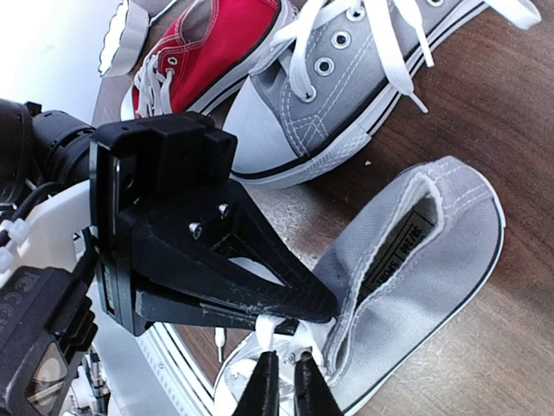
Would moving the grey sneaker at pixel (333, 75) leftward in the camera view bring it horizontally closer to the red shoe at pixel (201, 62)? yes
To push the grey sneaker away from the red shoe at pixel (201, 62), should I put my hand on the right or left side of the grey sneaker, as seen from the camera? left
